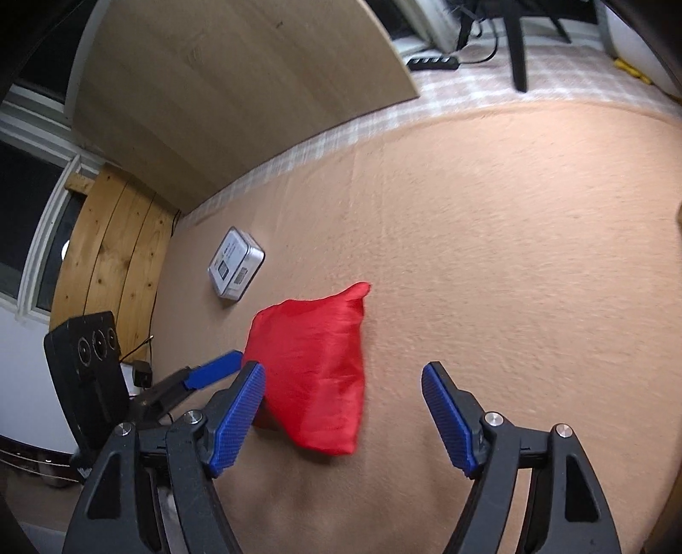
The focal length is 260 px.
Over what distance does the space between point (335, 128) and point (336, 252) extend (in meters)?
0.181

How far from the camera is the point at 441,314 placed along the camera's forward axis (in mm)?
154

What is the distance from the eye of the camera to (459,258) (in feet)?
0.508

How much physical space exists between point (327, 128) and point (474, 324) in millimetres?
284

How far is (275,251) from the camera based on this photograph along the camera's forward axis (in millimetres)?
270

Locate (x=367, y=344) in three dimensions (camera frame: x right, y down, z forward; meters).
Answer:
(0.017, 0.034, 0.178)

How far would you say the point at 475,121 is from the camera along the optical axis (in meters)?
0.168

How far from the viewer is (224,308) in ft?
0.996

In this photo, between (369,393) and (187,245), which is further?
(187,245)

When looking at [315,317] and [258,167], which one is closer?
[315,317]

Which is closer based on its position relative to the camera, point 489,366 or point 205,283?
point 489,366

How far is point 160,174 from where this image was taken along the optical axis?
410mm

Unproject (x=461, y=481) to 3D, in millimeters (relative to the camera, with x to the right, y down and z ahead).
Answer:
(70, 110, 114)

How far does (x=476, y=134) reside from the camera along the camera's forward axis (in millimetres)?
165

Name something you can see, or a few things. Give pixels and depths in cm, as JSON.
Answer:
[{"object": "pouch", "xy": [318, 367], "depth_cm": 14.5}]

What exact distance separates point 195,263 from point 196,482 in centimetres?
43.5

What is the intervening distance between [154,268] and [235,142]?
1.290ft

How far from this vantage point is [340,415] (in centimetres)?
14.1
